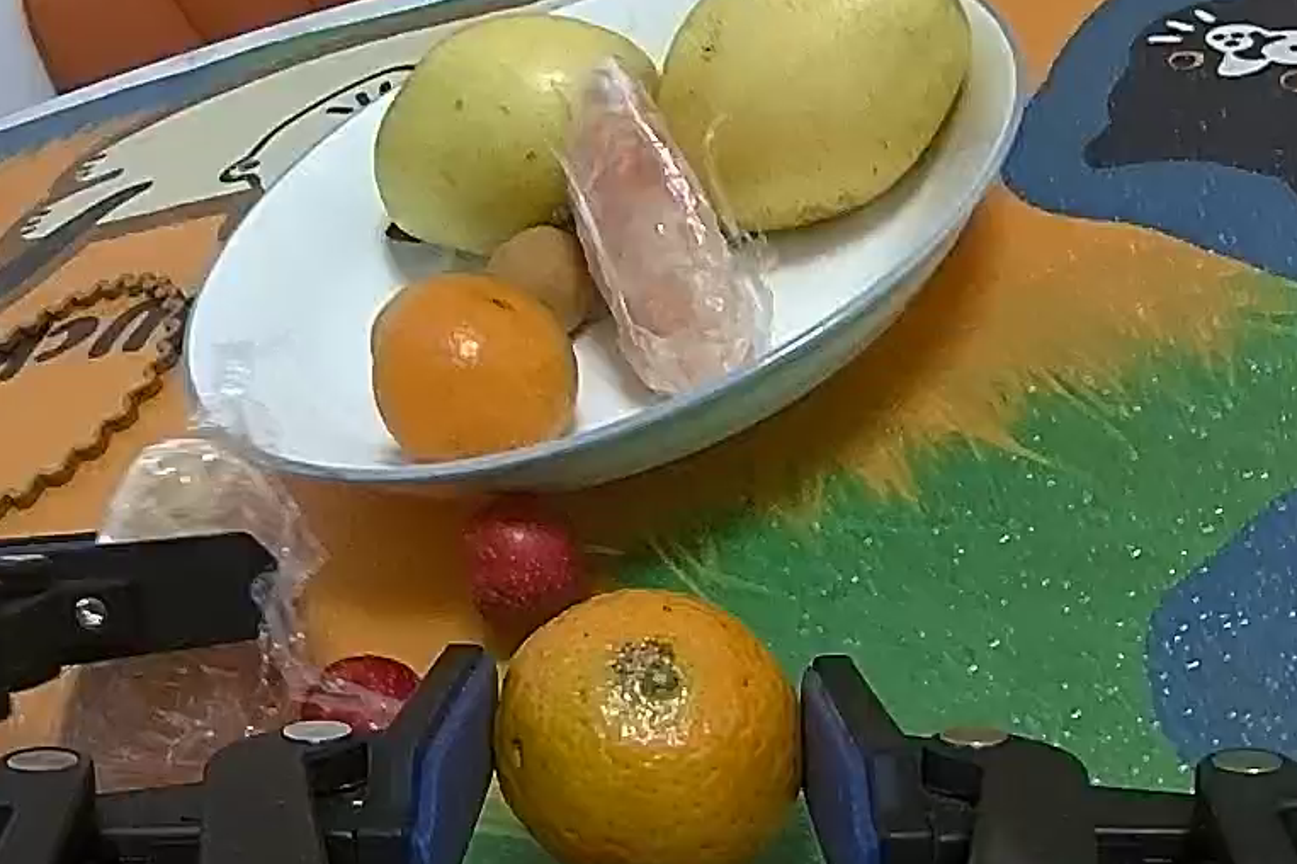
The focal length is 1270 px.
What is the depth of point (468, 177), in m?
0.29
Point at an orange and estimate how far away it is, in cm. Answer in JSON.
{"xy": [641, 720], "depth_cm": 12.8}
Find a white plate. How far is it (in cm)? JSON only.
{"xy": [283, 313], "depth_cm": 31.2}
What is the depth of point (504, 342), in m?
0.25
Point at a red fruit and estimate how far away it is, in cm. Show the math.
Position in the image: (529, 567)
Endpoints: (471, 587), (570, 531)
Span in pixels = √((570 − 471)² + (587 − 531)²) = 114 px
True span ≈ 2.1 cm
Depth = focal length × true span ÷ span in pixels = 1270 × 2.1 ÷ 114 = 23.4 cm
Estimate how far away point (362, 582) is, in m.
0.26
